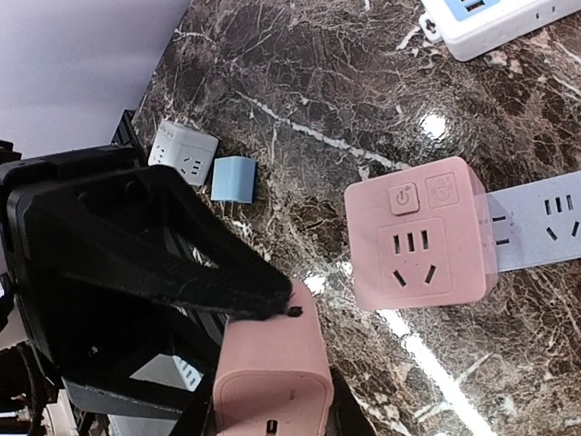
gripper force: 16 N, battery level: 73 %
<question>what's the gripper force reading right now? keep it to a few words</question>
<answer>it's 16 N</answer>
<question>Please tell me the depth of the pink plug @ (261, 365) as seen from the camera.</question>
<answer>68 mm</answer>
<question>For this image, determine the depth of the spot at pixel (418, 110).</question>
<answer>225 mm</answer>
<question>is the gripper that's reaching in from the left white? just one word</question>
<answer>black</answer>
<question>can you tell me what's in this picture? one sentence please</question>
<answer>a black gripper is over a dark marbled surface with pink and white power sockets and a small blue block on it.</answer>
